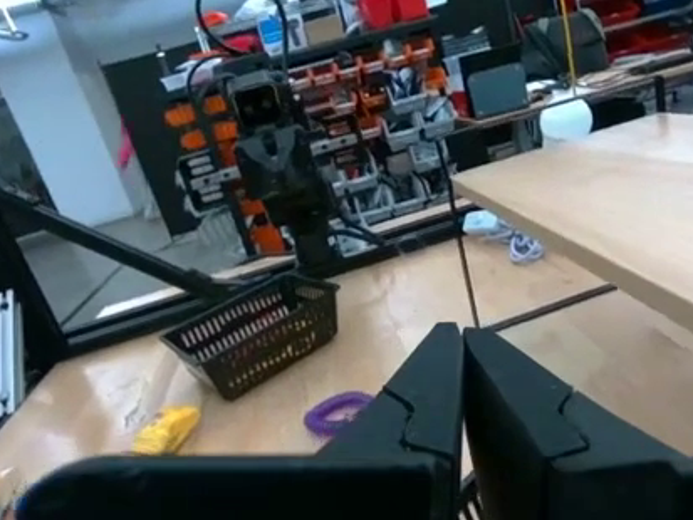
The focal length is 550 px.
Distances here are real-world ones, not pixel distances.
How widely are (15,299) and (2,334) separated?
0.153 feet

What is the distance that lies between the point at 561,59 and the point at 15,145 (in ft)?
12.276

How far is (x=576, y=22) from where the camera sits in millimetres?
2496

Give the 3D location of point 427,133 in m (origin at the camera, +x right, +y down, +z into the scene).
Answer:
(0.318, -0.496, 2.102)

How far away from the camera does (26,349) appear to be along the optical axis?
701mm

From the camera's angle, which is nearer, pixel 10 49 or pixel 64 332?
pixel 64 332

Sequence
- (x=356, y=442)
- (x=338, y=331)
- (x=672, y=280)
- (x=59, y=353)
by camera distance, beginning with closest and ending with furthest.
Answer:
(x=356, y=442) < (x=672, y=280) < (x=338, y=331) < (x=59, y=353)

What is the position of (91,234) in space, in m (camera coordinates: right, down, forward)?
(-0.309, -0.032, 0.700)

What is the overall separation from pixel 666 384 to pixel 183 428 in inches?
14.40

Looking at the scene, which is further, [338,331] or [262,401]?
[338,331]

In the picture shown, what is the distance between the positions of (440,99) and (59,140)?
312.0 centimetres

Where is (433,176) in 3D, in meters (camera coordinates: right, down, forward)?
(0.366, -0.345, 2.230)

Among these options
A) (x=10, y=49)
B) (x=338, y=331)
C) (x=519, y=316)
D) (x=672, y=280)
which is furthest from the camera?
(x=10, y=49)

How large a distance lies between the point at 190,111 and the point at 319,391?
2268 millimetres

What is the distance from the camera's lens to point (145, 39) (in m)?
3.969

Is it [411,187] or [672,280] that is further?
[411,187]

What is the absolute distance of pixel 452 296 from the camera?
1.858 feet

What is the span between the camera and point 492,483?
0.077m

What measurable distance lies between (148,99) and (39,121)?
1.094m

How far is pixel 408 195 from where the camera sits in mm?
2258

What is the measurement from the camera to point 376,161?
222.7 centimetres

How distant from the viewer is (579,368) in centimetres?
38.5

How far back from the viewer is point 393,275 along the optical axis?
0.669 meters
